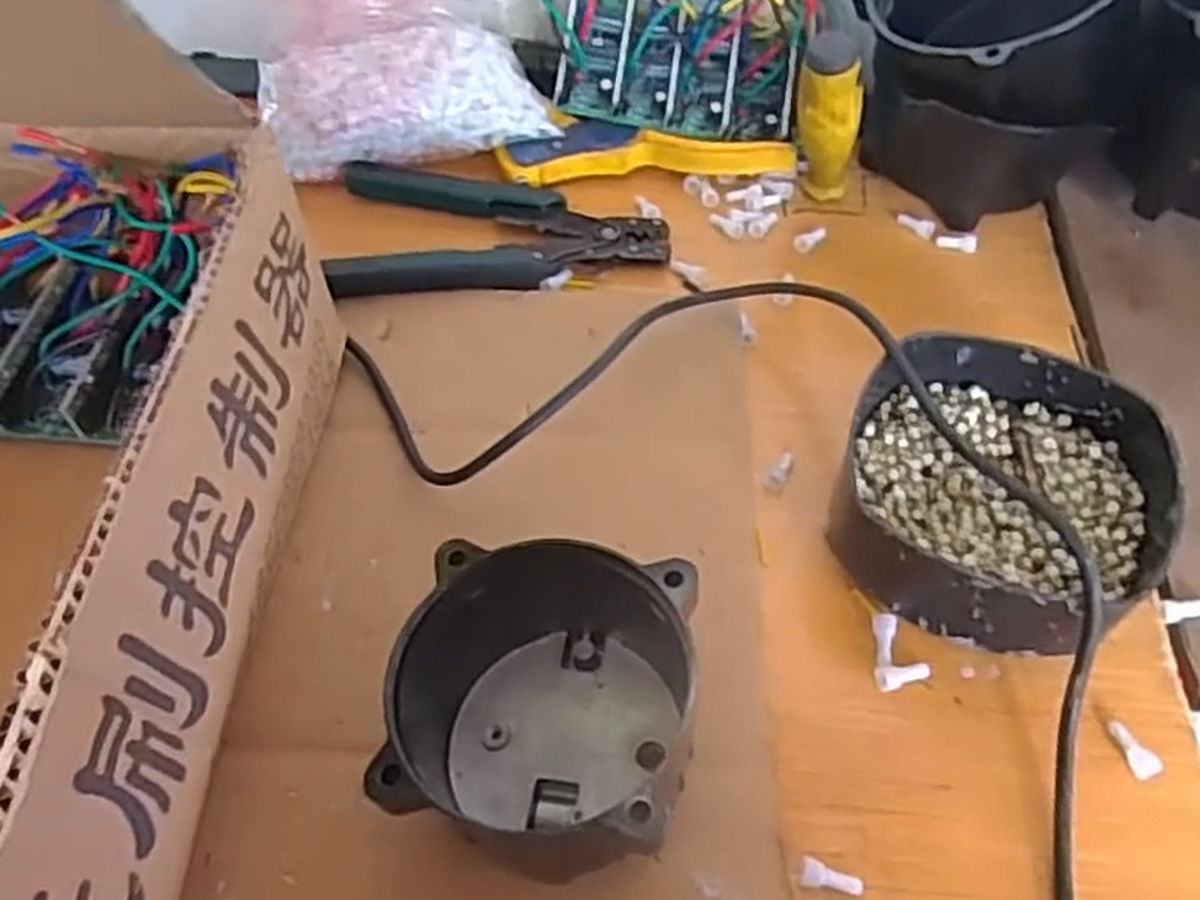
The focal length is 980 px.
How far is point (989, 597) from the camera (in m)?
0.36
